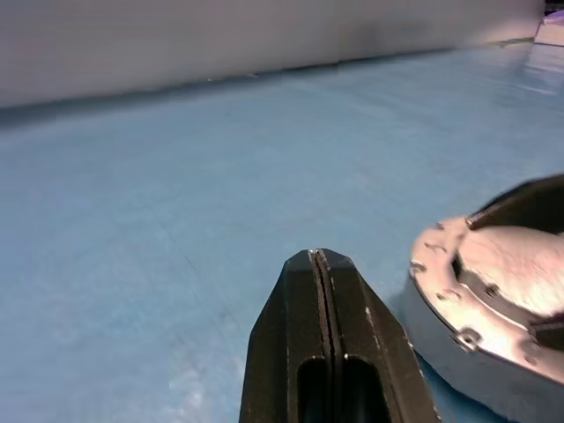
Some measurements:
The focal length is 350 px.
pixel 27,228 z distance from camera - 216mm
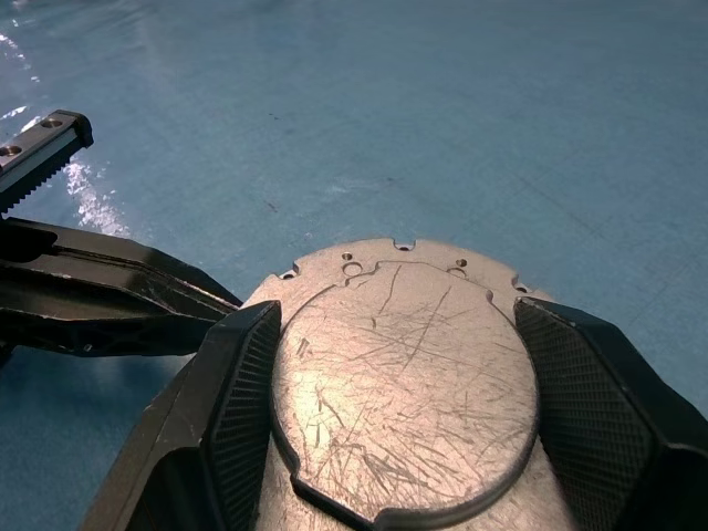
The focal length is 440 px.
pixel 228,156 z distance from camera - 238mm
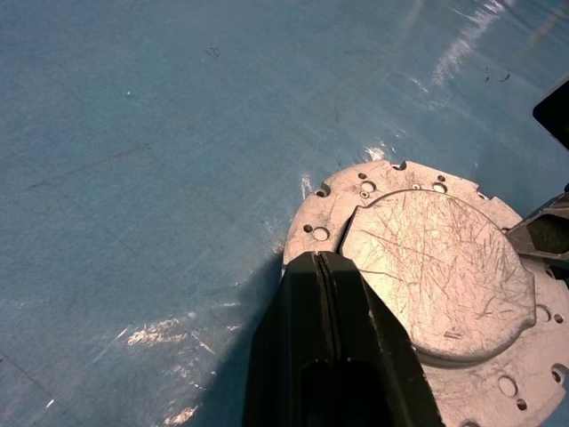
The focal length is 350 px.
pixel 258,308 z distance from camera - 127mm
